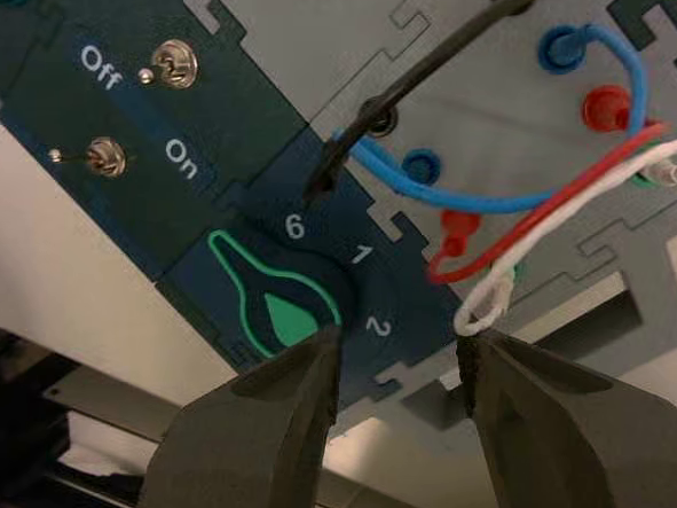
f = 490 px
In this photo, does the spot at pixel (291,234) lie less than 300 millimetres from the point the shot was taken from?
yes
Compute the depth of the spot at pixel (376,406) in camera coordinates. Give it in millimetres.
214 millimetres, roughly.
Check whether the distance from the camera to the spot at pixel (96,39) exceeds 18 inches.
no
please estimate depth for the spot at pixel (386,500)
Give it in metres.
Looks like 0.372 metres.
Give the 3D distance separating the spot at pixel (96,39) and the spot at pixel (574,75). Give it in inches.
They're about 6.8 inches apart.
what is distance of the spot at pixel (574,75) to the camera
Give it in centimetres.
Approximately 14.5 centimetres.
